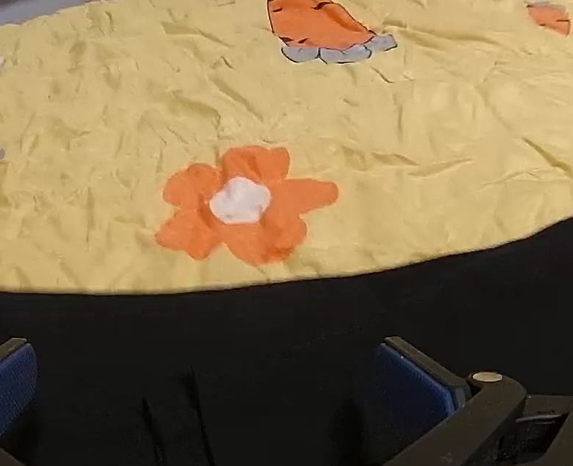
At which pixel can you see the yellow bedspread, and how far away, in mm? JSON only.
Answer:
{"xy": [286, 93], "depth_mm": 374}

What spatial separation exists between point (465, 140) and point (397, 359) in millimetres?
227

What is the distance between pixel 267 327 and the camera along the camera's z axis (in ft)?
0.665

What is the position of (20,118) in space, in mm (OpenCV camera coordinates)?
(-199, -86, 373)

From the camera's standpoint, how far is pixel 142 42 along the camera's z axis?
1.561ft

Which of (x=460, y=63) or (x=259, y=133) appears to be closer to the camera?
(x=259, y=133)

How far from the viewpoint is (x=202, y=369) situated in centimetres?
18.0

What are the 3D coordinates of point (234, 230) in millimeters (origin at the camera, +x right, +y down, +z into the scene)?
(-25, -1, 262)

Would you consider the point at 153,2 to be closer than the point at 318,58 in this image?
No

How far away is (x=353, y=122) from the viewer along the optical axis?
0.338m

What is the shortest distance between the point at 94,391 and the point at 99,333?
0.032 meters

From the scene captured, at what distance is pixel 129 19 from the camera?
1.745 feet

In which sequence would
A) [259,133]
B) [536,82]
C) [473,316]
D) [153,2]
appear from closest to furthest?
[473,316] < [259,133] < [536,82] < [153,2]

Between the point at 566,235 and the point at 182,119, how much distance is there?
0.245 metres

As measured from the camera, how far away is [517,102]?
35.8 cm

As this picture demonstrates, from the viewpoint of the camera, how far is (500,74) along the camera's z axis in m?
0.392

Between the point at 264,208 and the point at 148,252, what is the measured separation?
0.202 ft

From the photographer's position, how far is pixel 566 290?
0.707 feet
